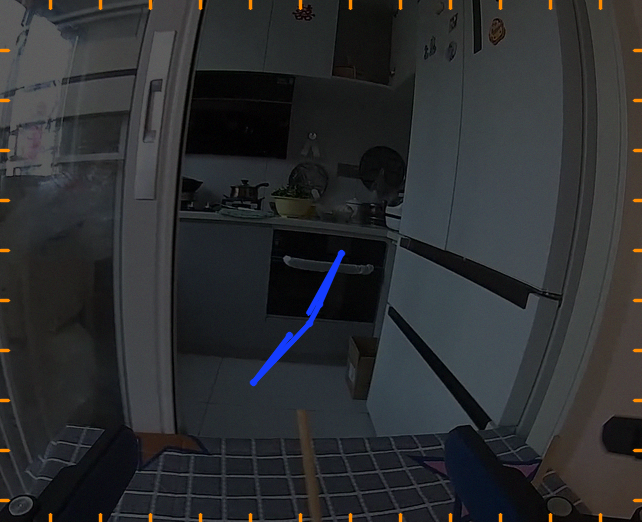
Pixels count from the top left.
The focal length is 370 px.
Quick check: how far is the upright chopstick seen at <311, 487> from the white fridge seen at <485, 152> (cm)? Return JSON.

{"result_cm": 86.1}

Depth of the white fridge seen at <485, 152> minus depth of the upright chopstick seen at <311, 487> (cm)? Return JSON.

{"result_cm": 63.4}

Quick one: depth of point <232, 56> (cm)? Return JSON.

{"result_cm": 181.0}

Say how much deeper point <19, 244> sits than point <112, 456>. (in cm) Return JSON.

{"result_cm": 34.2}

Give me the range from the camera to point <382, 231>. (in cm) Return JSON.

{"result_cm": 193.3}

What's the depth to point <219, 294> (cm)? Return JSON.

{"result_cm": 188.4}

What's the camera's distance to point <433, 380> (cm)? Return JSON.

{"result_cm": 96.8}

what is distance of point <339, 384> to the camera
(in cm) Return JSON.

{"result_cm": 183.0}

